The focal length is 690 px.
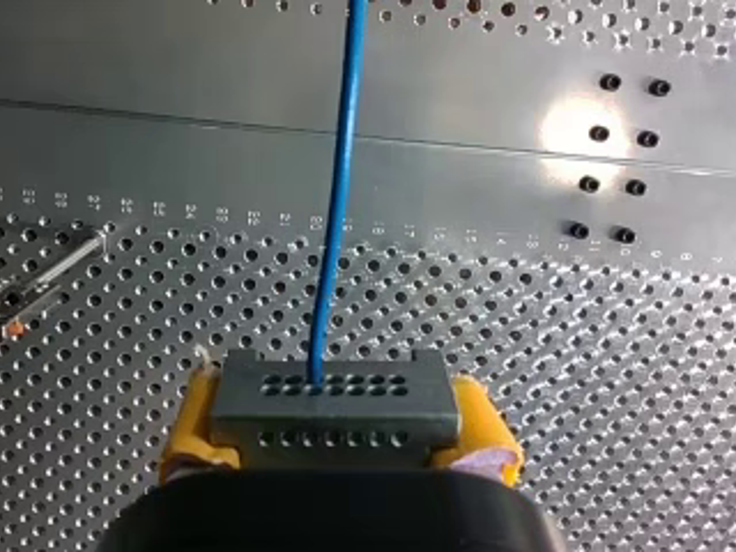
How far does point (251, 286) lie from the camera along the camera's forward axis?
1.488 ft

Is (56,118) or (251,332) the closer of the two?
(56,118)

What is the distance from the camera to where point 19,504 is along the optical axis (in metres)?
0.481

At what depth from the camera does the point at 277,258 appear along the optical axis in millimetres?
448

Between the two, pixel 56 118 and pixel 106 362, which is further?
pixel 106 362

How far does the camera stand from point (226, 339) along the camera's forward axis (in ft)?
1.503

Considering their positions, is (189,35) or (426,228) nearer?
(189,35)

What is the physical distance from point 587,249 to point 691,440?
16.4 cm

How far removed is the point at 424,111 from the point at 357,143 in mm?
44

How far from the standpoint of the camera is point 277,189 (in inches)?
17.05

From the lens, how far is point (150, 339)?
454 mm

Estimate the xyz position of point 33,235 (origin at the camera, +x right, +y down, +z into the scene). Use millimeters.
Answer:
(-215, -26, 435)

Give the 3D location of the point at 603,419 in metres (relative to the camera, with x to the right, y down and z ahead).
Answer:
(0.164, 0.100, 0.493)

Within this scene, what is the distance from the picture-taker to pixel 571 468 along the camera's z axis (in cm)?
50.2

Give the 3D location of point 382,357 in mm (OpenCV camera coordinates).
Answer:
(10, 55, 469)

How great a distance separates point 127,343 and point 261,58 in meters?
0.204

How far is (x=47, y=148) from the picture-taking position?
416mm

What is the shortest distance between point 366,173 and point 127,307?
0.180 metres

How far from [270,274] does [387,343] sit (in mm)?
92

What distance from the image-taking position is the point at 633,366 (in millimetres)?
484

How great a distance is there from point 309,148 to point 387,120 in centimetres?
5.0
